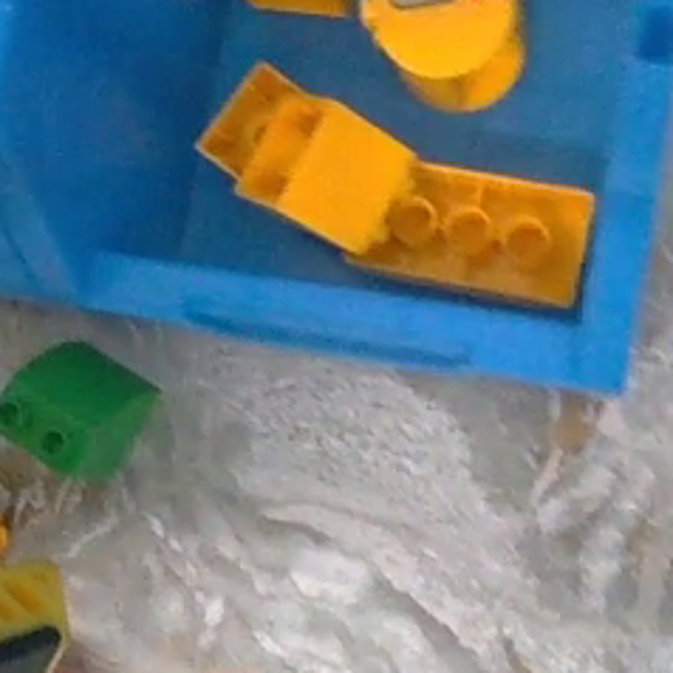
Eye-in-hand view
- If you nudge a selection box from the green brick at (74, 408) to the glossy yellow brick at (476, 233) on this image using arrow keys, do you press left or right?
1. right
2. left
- 1. right
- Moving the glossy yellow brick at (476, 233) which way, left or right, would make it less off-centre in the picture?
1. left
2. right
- 1. left
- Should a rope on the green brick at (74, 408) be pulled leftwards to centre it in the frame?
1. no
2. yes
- 1. no
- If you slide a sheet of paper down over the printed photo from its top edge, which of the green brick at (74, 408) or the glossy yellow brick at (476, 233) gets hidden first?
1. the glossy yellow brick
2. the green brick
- 1. the glossy yellow brick
